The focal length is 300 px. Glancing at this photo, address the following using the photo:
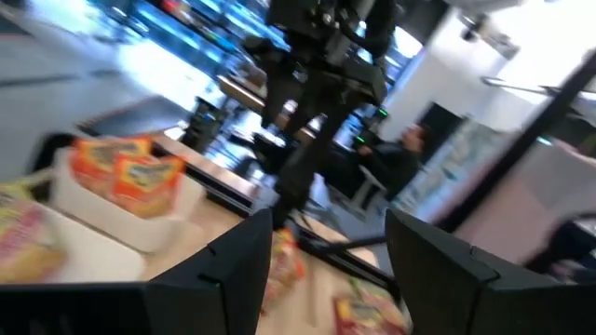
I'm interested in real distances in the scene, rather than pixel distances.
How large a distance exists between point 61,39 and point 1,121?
202.3 centimetres

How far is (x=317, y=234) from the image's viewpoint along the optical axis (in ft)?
2.734

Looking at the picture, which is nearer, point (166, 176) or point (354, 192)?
point (166, 176)

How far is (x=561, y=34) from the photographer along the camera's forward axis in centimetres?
380.8

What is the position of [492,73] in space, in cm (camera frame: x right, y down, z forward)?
(275.2, -140.4, 428.0)

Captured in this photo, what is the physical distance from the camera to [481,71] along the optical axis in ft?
14.171

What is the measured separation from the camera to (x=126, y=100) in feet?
9.735

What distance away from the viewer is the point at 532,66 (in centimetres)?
405.2

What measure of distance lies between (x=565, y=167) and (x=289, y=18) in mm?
2620

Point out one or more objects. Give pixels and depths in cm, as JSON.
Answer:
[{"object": "person", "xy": [400, 159], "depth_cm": 292.0}]

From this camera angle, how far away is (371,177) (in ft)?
9.753

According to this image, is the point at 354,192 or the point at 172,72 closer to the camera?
the point at 354,192

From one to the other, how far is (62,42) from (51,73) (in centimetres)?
97.2

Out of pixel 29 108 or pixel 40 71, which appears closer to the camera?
pixel 29 108

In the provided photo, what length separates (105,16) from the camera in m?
4.023

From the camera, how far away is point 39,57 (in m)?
2.681

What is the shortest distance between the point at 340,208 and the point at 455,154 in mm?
1853

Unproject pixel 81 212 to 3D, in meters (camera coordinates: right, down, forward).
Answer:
(-0.333, 0.064, 0.453)
